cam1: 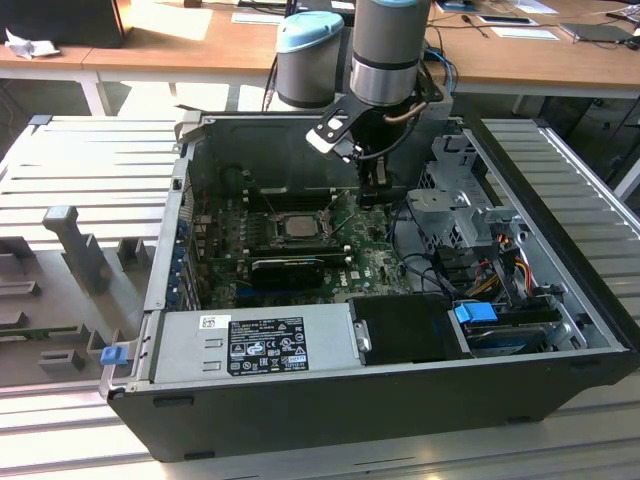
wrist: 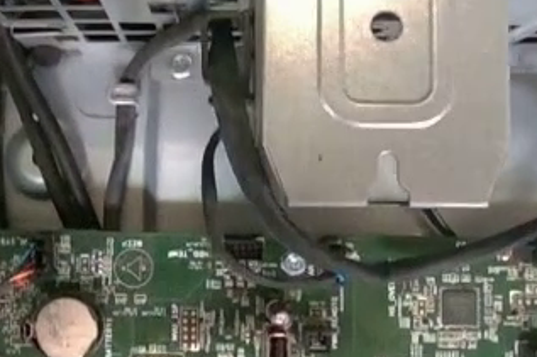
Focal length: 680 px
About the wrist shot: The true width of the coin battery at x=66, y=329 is 2.0 cm.
